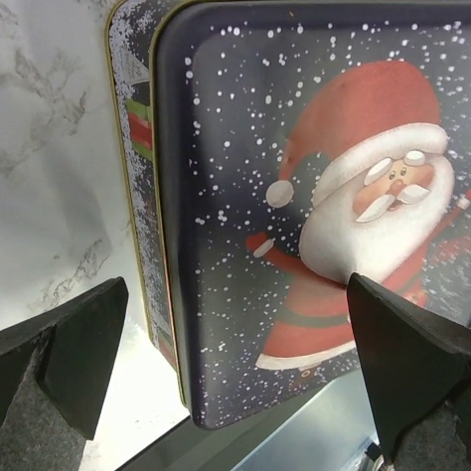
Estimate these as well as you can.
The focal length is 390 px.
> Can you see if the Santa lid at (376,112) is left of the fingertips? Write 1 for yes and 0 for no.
0
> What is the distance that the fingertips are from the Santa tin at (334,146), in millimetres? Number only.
65
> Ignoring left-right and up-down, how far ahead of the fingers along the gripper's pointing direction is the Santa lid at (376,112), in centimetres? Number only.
2.0
